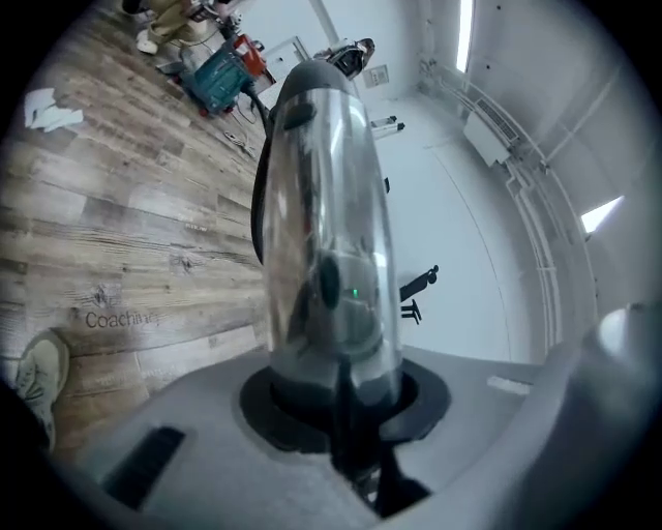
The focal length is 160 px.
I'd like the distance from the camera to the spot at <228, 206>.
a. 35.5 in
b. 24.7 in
b. 24.7 in
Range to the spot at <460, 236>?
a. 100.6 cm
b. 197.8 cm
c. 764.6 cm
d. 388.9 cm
b. 197.8 cm
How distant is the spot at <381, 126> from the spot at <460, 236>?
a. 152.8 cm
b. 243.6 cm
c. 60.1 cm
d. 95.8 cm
b. 243.6 cm
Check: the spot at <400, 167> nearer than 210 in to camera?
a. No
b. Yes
b. Yes
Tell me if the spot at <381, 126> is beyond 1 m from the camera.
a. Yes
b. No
a. Yes
